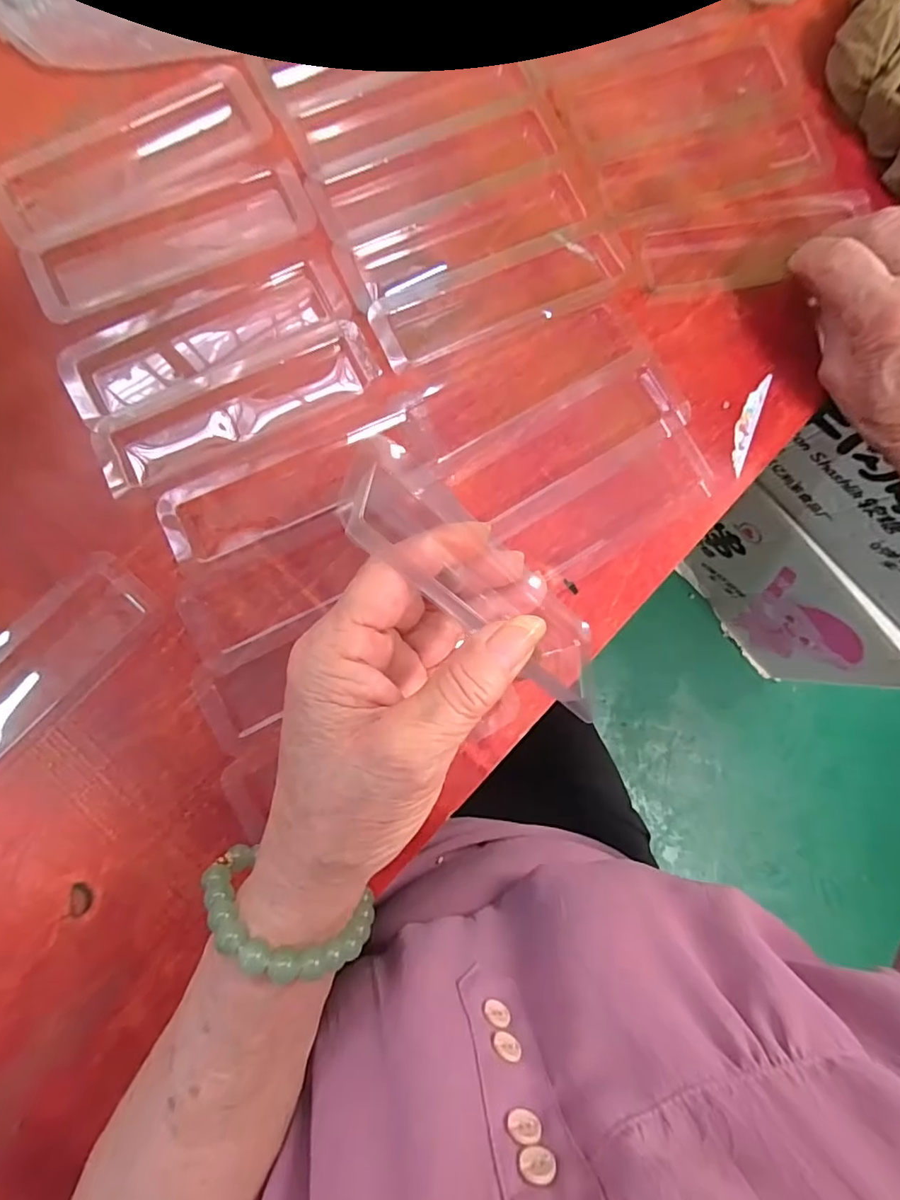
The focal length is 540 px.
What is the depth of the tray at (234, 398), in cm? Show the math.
Edge pixels: (100, 466), (367, 349)
Physical size ≈ 14.4 cm
Size in the image = √((367 − 100)² + (466 − 349)²) = 292 px
Distance from the camera = focal length × physical size ÷ size in the image = 540 × 14.4 ÷ 292 = 26.6 cm
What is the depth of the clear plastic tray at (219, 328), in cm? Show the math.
Edge pixels: (64, 388), (335, 272)
Physical size ≈ 14.7 cm
Size in the image = √((335 − 64)² + (388 − 272)²) = 295 px
Distance from the camera = focal length × physical size ÷ size in the image = 540 × 14.7 ÷ 295 = 26.9 cm
